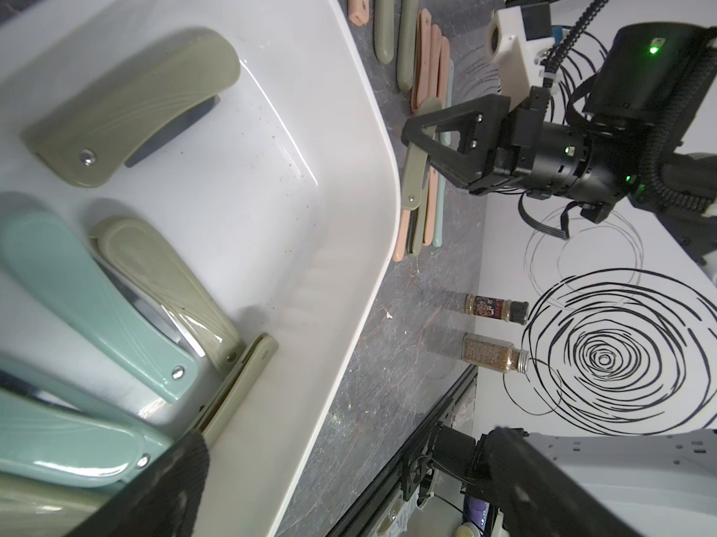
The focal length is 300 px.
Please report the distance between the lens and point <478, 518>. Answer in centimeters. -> ~75.5 cm
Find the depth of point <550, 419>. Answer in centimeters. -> ~68.8 cm
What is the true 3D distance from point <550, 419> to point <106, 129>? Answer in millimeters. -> ~861 mm
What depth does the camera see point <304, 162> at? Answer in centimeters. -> ~21.3 cm
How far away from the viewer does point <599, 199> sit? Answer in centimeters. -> ~25.3 cm
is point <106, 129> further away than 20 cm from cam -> no
